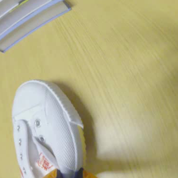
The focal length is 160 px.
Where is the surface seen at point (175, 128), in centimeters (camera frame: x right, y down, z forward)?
(10.1, 4.6, 15.7)

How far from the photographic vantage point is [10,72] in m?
0.255

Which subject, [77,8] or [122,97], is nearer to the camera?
[122,97]

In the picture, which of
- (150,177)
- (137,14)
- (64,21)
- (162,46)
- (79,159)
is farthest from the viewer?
(64,21)

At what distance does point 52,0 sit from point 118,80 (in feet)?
0.668

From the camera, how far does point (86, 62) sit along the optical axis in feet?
0.693

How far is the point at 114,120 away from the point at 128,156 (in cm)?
5.2

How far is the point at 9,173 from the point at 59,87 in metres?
0.192

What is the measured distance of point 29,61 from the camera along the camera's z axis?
24.5 centimetres

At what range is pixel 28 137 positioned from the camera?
0.158m

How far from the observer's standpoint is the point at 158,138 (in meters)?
0.160

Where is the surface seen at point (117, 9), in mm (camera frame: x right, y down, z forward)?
(49, -149, 221)

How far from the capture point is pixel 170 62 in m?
0.177

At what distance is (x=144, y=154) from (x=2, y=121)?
0.747 ft

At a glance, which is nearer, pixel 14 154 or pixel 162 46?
pixel 162 46

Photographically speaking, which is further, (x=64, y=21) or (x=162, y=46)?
(x=64, y=21)

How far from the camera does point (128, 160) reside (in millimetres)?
163

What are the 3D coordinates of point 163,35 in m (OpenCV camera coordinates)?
(0.102, -0.088, 0.188)

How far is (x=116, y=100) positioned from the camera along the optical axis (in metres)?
0.186

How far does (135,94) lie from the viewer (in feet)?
0.593

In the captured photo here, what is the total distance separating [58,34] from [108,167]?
23.6 cm

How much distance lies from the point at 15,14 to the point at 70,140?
257mm

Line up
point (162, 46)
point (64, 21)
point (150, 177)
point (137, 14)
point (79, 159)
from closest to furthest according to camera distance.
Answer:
1. point (79, 159)
2. point (150, 177)
3. point (162, 46)
4. point (137, 14)
5. point (64, 21)
